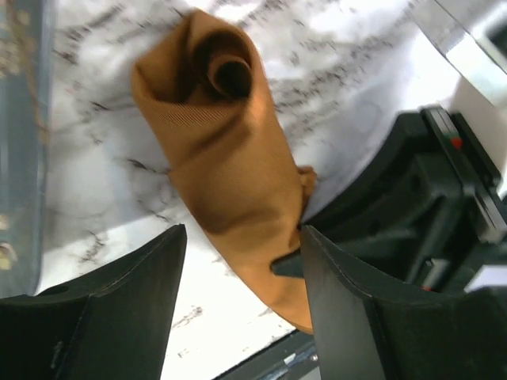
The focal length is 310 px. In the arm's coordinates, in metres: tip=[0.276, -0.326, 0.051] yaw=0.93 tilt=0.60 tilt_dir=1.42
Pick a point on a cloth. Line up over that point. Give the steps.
Cloth: at (201, 93)
Going straight down, the gripper lands at: (240, 230)
Offset right in the image: about -0.003 m
Offset up in the image: about 0.061 m
Image right, in the arm's axes = (cos(yaw), sin(yaw)) = (cos(0.93), sin(0.93)) = (0.598, 0.802)
Image up, in the arm's axes = (-sin(yaw), cos(yaw)) = (-0.802, 0.598)
Move = offset right * image right + offset up * image up = -0.003 * (0.598, 0.802) + 0.061 * (-0.802, 0.598) = (-0.051, 0.034) m
Target = tip + move = (0.276, -0.326) + (-0.051, 0.034) = (0.225, -0.292) m
Distance to move = sqrt((-0.051)^2 + 0.034^2) = 0.061 m
Already lined up (within 0.02 m)? 0.061 >= 0.02, so no
